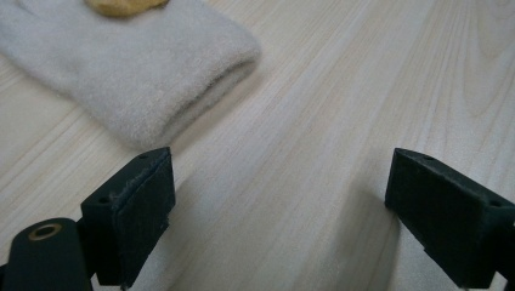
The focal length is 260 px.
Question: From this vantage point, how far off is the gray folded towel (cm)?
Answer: 11.1 centimetres

